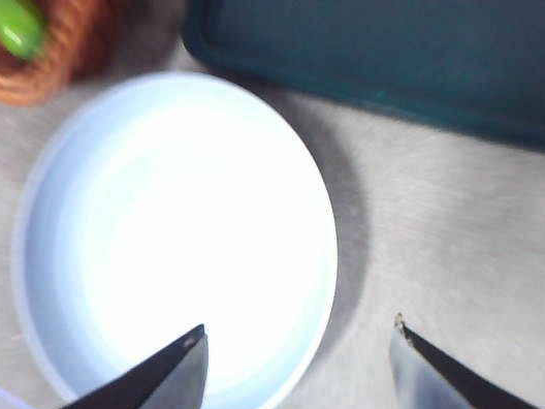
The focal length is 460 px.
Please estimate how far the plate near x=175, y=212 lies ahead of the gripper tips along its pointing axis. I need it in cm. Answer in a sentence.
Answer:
Measured along the approach axis, the fingertips are short of the plate near x=175, y=212 by 16.7 centimeters.
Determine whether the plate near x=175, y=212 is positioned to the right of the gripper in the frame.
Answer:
no
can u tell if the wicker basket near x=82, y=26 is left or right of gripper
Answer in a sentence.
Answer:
Compared with the jaws, the wicker basket near x=82, y=26 is off to the left.
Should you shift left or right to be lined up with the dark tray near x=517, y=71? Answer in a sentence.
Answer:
To bring the tool in line with the dark tray near x=517, y=71, nudge it right.
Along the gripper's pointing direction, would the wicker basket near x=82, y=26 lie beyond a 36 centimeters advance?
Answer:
no
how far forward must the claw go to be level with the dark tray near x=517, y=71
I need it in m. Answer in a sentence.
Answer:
In the gripper's forward direction, the gap from the tips to the dark tray near x=517, y=71 measures 0.137 meters.
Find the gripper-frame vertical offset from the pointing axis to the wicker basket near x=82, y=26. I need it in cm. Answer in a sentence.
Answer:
The up/down move of the end effector in its own frame that lines it up with the wicker basket near x=82, y=26 is 9.1 centimeters up.
